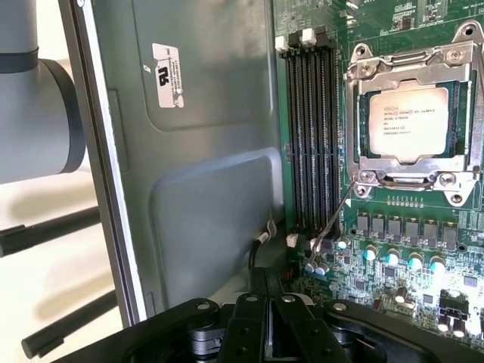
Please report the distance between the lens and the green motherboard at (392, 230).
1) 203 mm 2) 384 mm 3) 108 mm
1) 203 mm
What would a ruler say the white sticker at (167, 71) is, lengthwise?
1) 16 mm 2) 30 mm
2) 30 mm
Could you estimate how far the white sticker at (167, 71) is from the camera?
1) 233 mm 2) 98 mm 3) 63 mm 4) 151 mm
4) 151 mm
